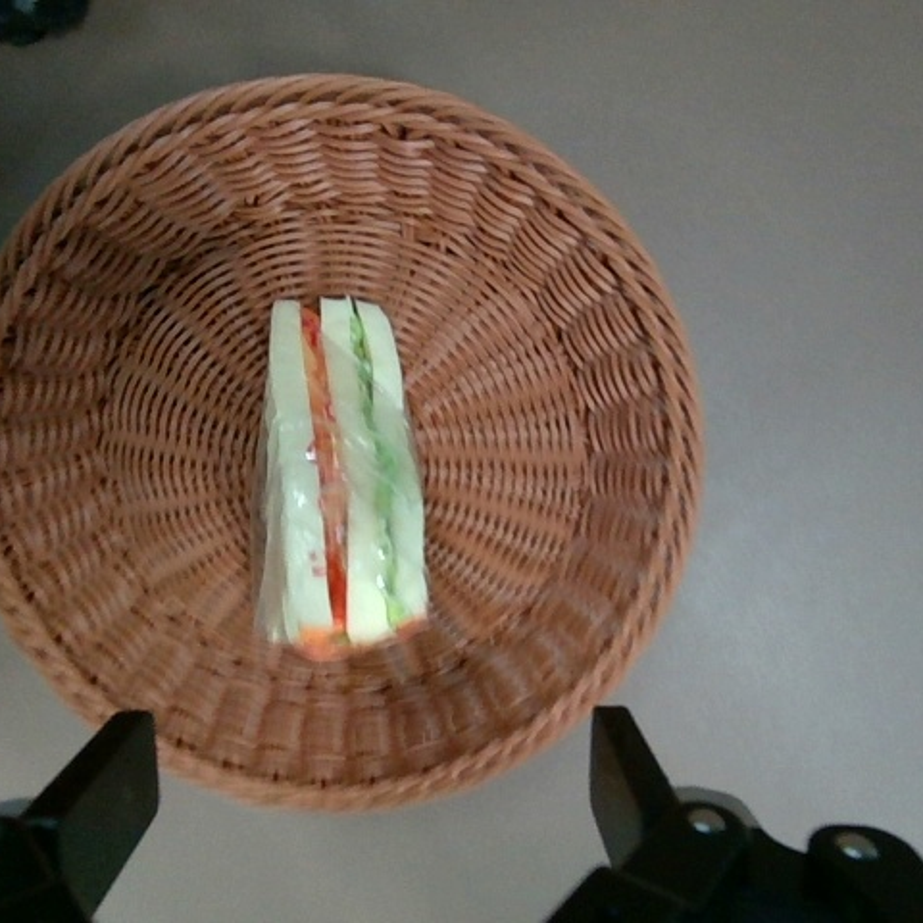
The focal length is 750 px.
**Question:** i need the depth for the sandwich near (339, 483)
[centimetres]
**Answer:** About 25.3 centimetres.

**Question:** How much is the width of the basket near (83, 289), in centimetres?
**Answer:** About 29.0 centimetres.

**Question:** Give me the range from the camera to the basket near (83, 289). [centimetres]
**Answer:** About 29.6 centimetres.

